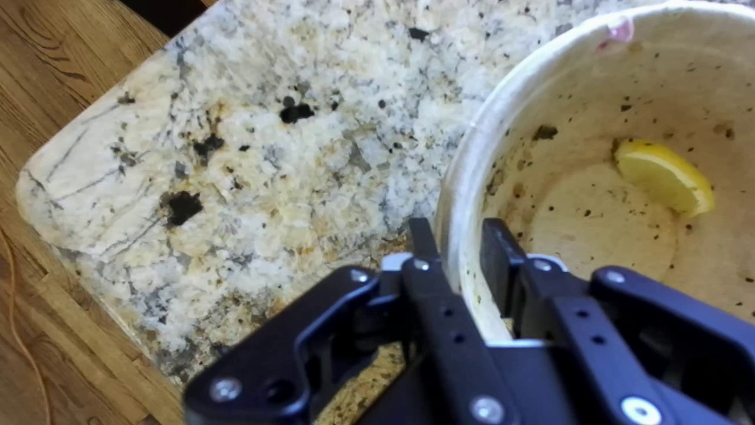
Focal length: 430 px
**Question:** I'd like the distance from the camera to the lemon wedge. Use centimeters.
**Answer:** Looks like 21.1cm.

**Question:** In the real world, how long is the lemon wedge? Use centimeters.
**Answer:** My estimate is 5.5cm.

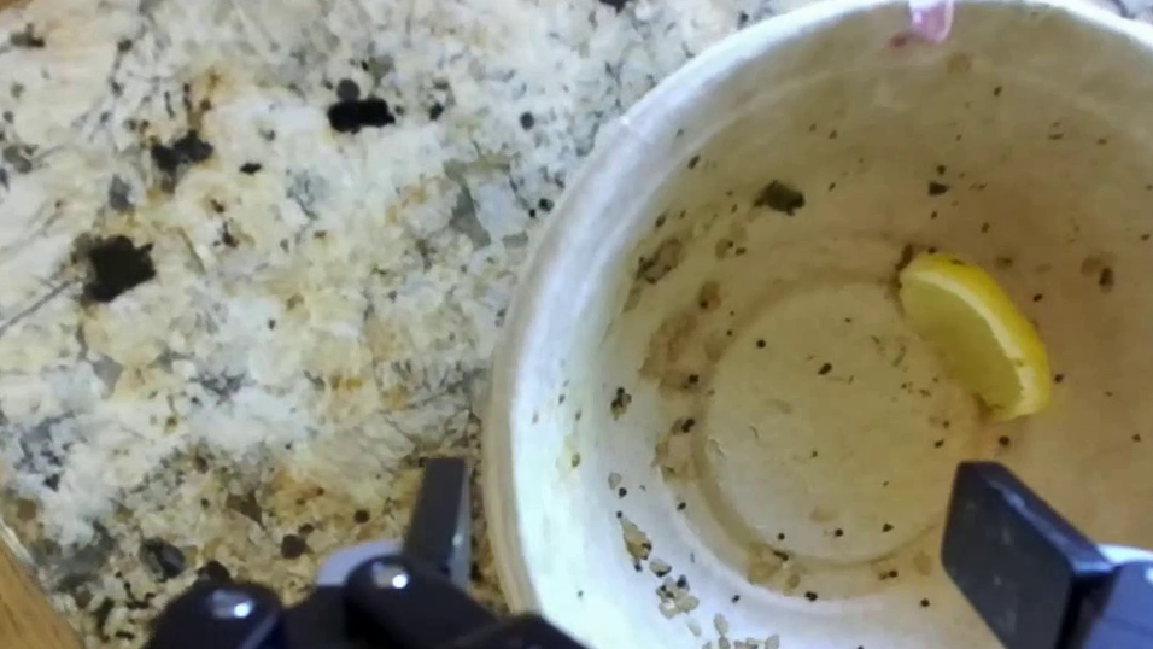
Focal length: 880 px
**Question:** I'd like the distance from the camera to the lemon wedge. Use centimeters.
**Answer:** Looks like 24.2cm.

